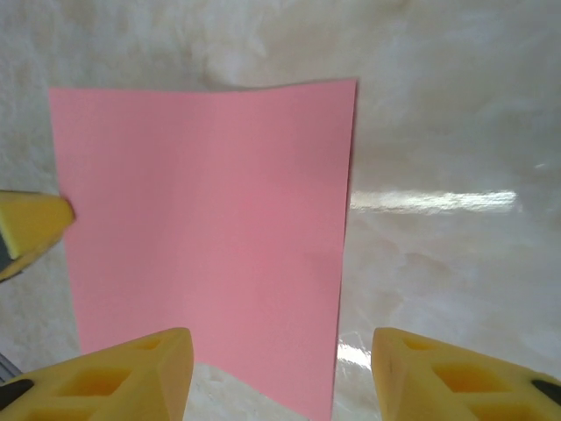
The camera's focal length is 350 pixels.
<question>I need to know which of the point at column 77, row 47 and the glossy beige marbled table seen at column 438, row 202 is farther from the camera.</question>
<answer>The point at column 77, row 47</answer>
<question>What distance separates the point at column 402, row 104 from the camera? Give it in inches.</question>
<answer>6.2in</answer>
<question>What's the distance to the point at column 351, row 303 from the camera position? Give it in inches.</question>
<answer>7.0in</answer>
